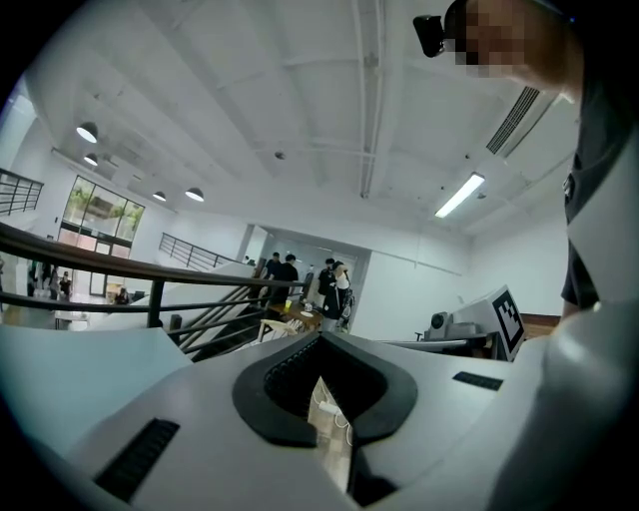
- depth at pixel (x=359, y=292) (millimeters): 3447
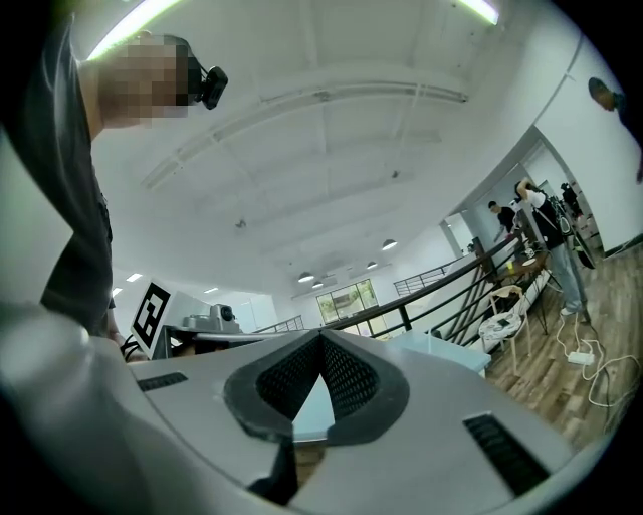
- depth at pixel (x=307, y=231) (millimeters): 4974
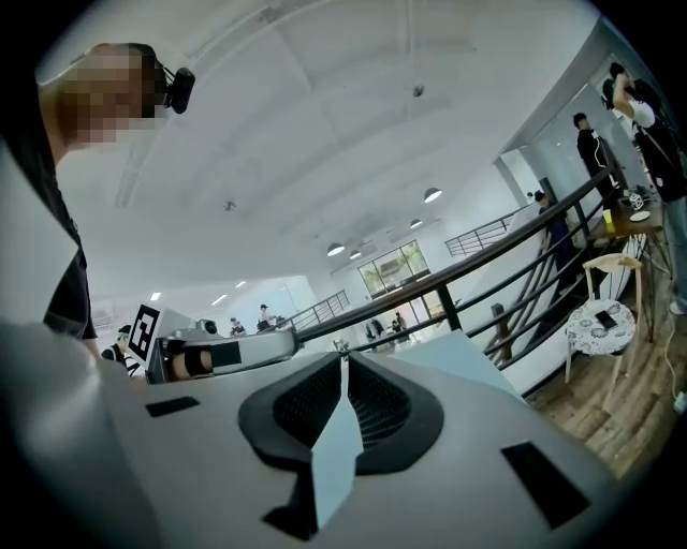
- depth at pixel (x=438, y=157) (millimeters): 3945
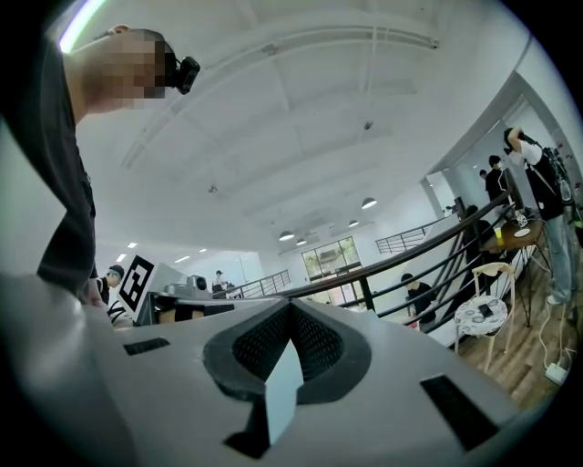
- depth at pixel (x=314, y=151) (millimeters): 3227
